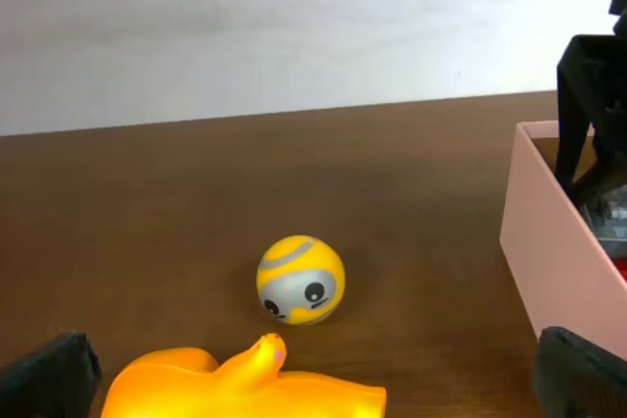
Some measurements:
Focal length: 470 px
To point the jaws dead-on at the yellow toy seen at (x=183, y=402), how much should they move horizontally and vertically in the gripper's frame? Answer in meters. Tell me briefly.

You'd move 0.062 m to the left and 0.110 m down.

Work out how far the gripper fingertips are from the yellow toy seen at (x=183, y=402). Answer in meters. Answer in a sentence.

From the end effector fingertips to the yellow toy seen at (x=183, y=402) it is 0.148 m.

